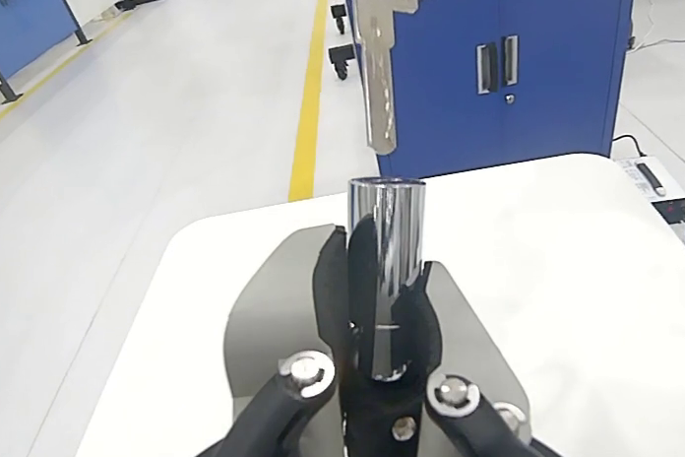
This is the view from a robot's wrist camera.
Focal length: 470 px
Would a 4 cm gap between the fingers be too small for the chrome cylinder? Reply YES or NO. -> NO
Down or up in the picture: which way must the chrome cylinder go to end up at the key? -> up
